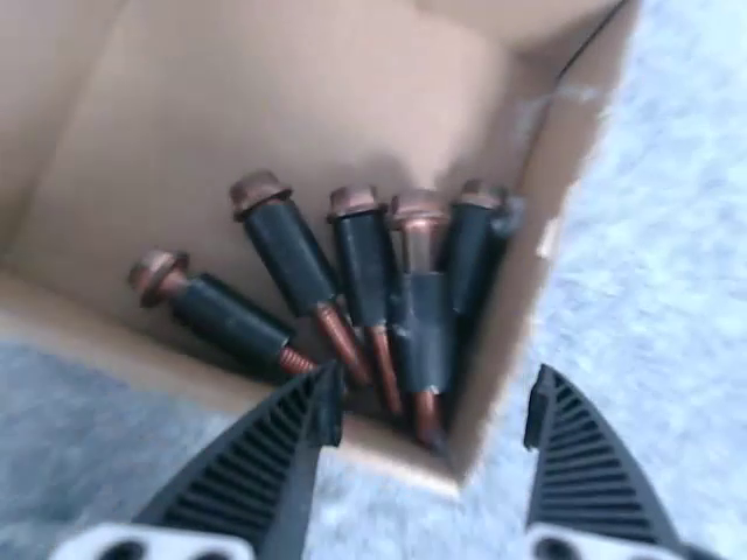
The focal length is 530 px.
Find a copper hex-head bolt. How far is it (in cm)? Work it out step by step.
Position in the image: (281, 236)
Opposite edges: (247, 174), (357, 383)
Span in the image = √((357 − 247)² + (383 − 174)²) = 236 px
Real span ≈ 7.5 cm
Distance from the camera = focal length × real span ÷ span in the image = 530 × 7.5 ÷ 236 = 16.8 cm
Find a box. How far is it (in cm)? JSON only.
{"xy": [141, 105], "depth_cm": 17.6}
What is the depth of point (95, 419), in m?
0.169
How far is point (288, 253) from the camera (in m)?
0.162
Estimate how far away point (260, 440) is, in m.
0.097
